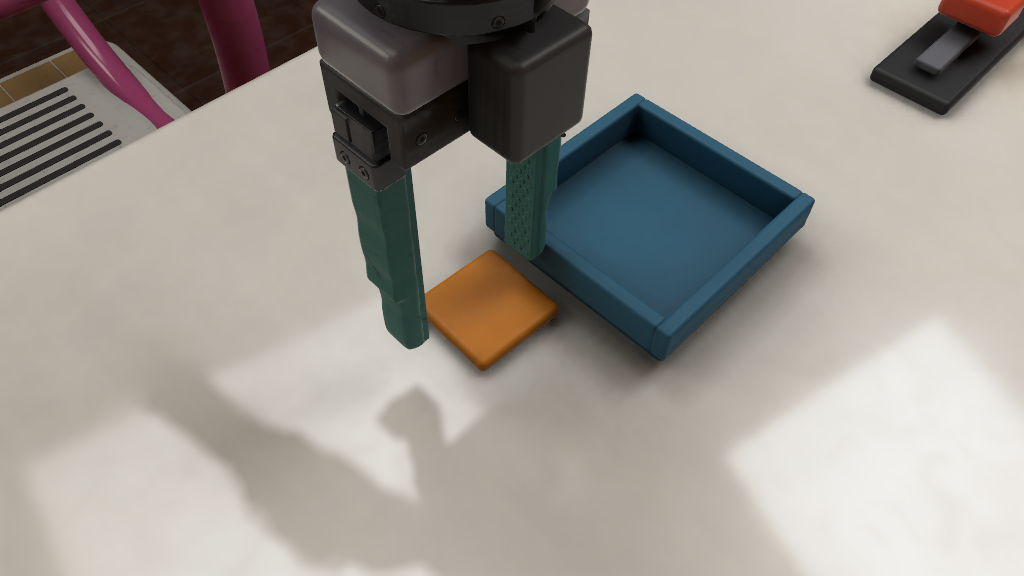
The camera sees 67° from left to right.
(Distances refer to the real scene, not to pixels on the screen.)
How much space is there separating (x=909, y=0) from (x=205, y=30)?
160.9 centimetres

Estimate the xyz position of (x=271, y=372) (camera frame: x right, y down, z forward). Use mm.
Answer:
(-109, 38, 352)

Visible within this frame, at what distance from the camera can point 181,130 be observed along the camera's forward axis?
0.45 meters

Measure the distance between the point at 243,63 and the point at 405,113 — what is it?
0.61 m

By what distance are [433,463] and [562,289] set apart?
4.26 inches

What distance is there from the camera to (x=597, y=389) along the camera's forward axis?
0.35 metres

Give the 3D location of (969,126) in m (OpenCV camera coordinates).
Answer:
(0.268, -0.095, 0.457)

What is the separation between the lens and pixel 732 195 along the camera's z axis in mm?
408

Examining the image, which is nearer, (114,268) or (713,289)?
(713,289)

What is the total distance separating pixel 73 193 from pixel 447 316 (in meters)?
0.22

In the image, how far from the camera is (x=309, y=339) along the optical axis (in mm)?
363

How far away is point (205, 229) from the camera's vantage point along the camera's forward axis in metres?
0.40

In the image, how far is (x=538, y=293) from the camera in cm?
37.0

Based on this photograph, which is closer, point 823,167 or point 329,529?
point 329,529

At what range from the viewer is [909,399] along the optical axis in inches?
13.63

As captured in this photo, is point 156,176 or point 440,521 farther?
point 156,176

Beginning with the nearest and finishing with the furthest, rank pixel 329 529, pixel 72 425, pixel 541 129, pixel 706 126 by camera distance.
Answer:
pixel 541 129
pixel 329 529
pixel 72 425
pixel 706 126

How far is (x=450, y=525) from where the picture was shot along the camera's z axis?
1.017ft

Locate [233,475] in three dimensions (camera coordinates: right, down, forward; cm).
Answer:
(-11.5, 7.7, 32.2)

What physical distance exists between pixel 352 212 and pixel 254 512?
0.17 m

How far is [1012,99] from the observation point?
18.59 inches

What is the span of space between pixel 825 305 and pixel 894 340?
0.03 m

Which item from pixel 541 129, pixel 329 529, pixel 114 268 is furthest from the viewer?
pixel 114 268
